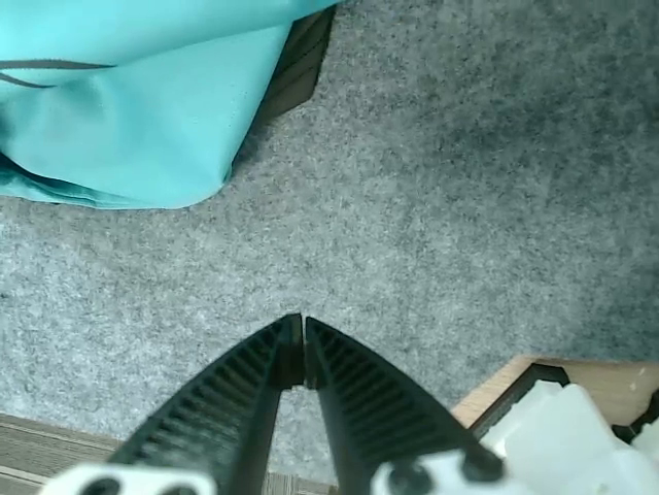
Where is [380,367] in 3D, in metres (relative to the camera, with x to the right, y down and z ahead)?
(0.014, 0.029, 0.109)

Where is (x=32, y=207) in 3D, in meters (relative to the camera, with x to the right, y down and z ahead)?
(-0.144, -0.018, 0.236)

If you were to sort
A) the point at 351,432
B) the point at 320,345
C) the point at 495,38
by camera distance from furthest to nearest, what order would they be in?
the point at 495,38 → the point at 320,345 → the point at 351,432

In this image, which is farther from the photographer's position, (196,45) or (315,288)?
(315,288)

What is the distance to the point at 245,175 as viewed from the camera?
8.17 inches

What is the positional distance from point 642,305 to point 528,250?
5.0 cm

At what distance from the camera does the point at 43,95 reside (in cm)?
16.3

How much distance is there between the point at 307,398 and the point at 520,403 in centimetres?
9.6

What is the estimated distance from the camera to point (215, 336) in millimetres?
231

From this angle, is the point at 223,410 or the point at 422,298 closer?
the point at 223,410

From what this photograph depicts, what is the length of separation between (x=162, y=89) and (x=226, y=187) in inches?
2.24

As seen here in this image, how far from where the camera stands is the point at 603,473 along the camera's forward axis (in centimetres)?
12.9

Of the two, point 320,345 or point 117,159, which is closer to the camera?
point 320,345

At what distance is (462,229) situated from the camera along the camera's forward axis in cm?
19.5

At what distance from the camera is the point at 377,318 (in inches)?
8.31

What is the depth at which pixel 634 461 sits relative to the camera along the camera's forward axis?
0.415ft

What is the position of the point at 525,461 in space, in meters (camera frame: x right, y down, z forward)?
(0.071, 0.075, 0.162)

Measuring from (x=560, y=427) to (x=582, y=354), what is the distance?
0.049 meters

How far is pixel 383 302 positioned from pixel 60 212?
0.540ft

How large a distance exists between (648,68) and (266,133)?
0.147 meters

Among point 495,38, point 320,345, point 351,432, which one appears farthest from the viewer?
point 495,38

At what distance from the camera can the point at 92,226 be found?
23.1cm

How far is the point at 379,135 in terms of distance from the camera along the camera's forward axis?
0.192 m
